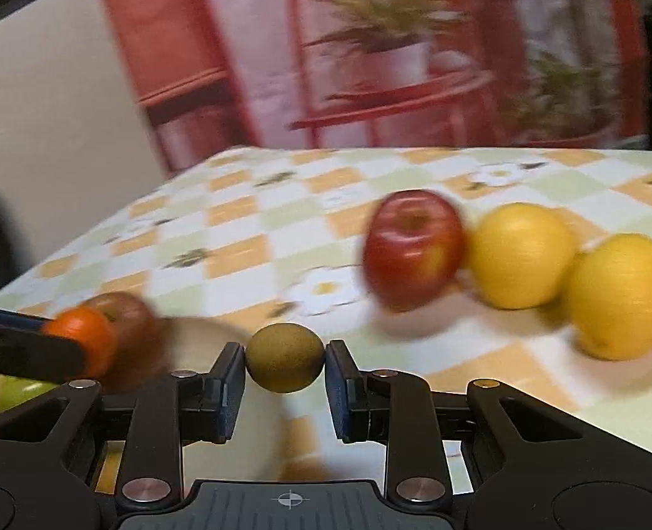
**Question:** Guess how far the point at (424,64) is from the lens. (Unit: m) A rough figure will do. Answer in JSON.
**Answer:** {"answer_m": 0.88}

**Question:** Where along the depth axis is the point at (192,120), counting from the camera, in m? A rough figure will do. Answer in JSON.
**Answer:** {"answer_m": 0.86}

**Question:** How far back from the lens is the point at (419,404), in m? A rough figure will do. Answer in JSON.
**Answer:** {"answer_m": 0.09}

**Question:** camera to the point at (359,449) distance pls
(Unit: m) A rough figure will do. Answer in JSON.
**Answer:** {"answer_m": 0.19}

